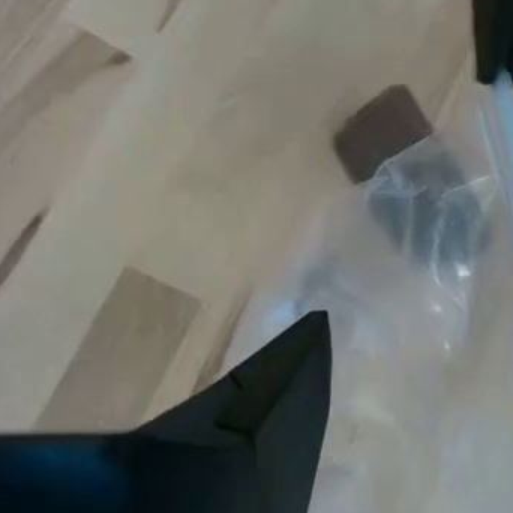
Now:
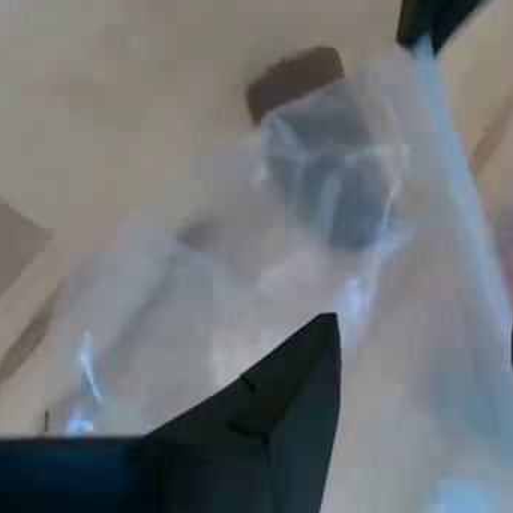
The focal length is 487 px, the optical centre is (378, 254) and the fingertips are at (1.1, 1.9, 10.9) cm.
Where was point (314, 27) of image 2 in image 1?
[384, 68]
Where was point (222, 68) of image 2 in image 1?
[311, 125]
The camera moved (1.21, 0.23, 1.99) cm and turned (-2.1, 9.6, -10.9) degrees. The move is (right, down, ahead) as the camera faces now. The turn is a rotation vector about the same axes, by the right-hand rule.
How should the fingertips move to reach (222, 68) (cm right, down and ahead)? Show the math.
Match in image 1: (311, 125)
Lens distortion: small
With the camera's turn undone = (311, 125) rotated by (2.1, -9.6, 10.9) degrees = (253, 82)
Shift in x = 253 - 222 = 31 px
Pixels from centre = 253 - 378 = -125 px
Depth = (focal length * move right - pixels from centre * move ahead) / shift = (487 * 1.21 - (-125) * 1.99) / 31 = (589.27 - (-248.75)) / 31 = 838.02 / 31 = 27.0 cm
Right of the camera = (x - centre x) * depth / focal length = (222 - 378) * 27.0 / 487 = -8.6 cm
Down from the camera = (y - centre y) * depth / focal length = (68 - 254) * 27.0 / 487 = -10.3 cm
From the fingertips = (right, down, depth) - fingertips = (-8.6, -10.3, 27.0) - (1.1, 1.9, 10.9) = (-9.7, -12.2, 16.1) cm
If I closed now, would that point be between the fingertips? no
